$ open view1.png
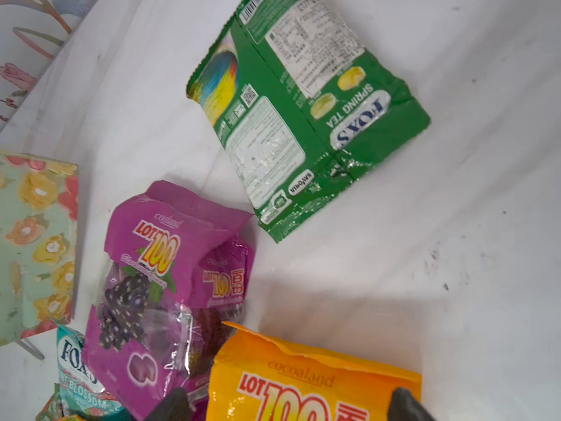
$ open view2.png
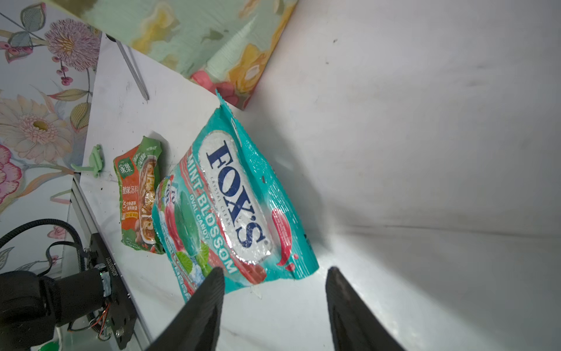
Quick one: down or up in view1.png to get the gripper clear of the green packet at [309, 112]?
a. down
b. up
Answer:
a
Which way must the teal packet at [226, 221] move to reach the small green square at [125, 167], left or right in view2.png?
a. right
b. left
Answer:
b
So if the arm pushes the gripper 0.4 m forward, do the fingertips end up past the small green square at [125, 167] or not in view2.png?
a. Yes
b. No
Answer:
a
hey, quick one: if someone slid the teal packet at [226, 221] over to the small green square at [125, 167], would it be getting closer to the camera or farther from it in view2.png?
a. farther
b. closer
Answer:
a
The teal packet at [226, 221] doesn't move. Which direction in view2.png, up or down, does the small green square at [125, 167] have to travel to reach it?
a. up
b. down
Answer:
b
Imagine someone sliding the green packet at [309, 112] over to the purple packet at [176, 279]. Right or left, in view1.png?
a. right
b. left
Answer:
b
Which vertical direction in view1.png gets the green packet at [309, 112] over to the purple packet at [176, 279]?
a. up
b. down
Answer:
b
